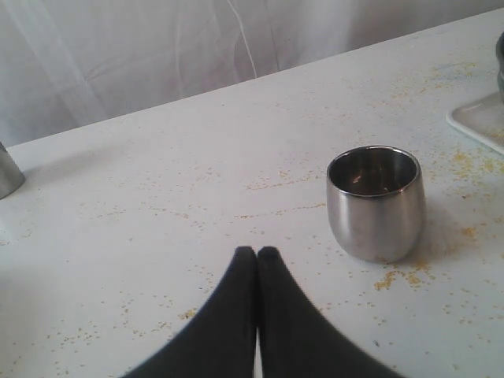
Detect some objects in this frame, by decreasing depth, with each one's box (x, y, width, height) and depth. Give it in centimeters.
white tray: [447, 93, 57, 61], 44.1 cm
stainless steel cup: [327, 146, 99, 117], 27.5 cm

